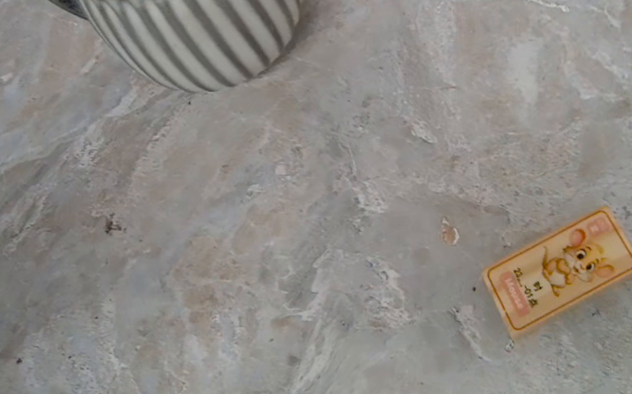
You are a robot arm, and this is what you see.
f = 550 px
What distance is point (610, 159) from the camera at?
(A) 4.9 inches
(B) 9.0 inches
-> B
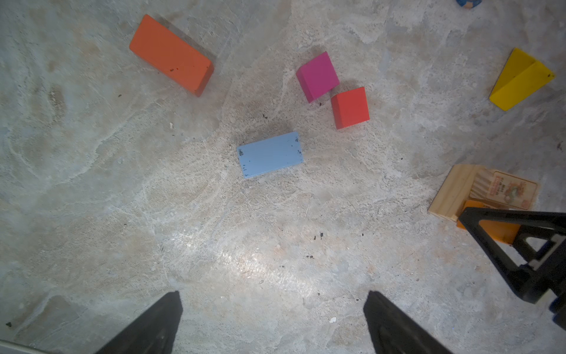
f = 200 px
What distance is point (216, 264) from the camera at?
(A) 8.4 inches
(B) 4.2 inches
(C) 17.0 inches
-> A
